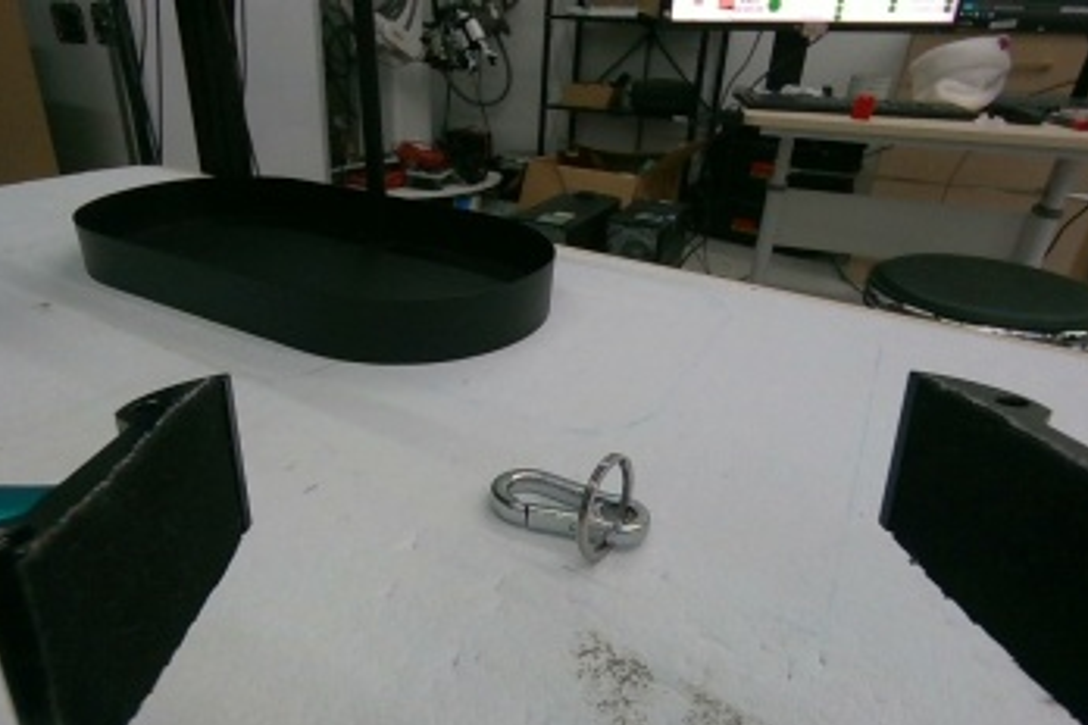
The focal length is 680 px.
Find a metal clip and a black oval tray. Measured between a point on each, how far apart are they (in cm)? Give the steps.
Metal clip: at (598, 517), depth ≈ 19.7 cm
Black oval tray: at (364, 276), depth ≈ 38.7 cm
Gap in the image plane ≈ 14.2 cm
Depth gap = 38.7 - 19.7 = 19.0 cm
Total distance = √(gap in the image plane² + depth gap²) = √(14.2² + 19.0²) = 23.7 cm
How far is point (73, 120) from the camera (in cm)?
205.0
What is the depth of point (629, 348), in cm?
31.4
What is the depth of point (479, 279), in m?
0.386
